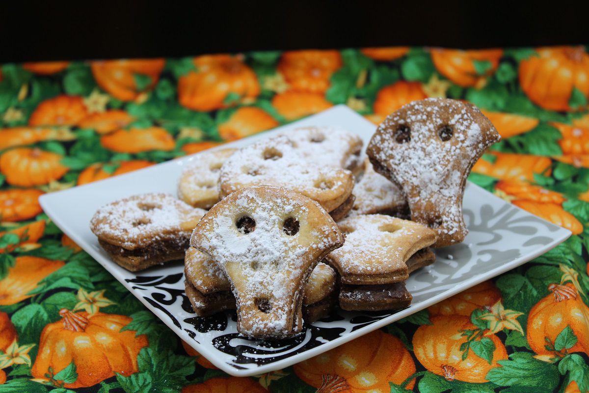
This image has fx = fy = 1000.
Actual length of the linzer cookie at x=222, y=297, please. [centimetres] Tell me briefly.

around 6.5cm

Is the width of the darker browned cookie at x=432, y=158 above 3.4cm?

Yep

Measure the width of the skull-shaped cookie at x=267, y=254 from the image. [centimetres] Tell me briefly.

Around 6.2cm across.

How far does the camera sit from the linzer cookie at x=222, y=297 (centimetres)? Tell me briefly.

42.6cm or so.

